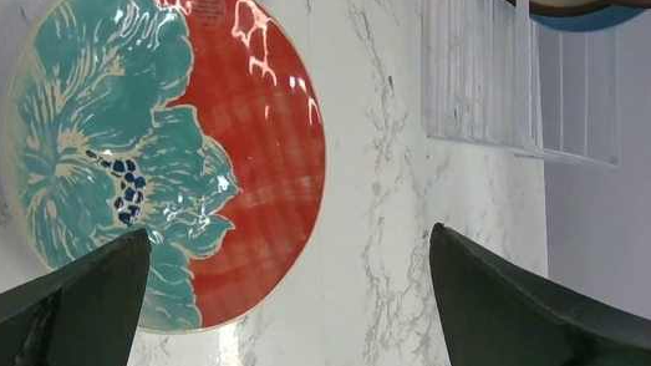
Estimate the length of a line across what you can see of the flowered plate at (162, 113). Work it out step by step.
True size ≈ 20.9 cm
Edges: (23, 49), (308, 235)
Size in pixels = √((308 − 23)² + (235 − 49)²) = 340 px
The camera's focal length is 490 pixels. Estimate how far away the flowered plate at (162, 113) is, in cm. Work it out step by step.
Depth = focal length × true size ÷ size in pixels = 490 × 20.9 ÷ 340 = 30.1 cm
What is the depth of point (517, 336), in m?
0.089
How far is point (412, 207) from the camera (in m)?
0.495
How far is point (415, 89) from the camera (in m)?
0.504
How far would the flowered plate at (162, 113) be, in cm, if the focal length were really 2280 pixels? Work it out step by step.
Depth = focal length × true size ÷ size in pixels = 2280 × 20.9 ÷ 340 = 140.2 cm
